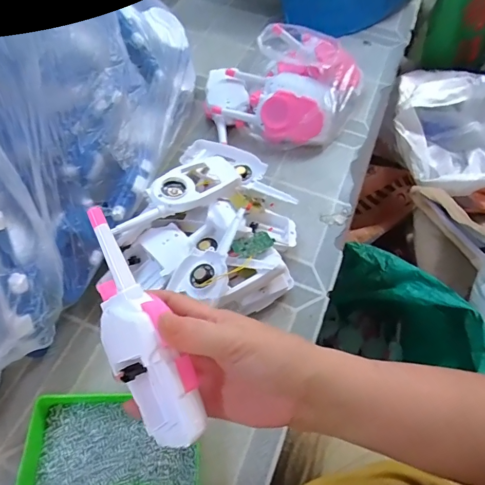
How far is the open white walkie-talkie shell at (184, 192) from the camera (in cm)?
43.7
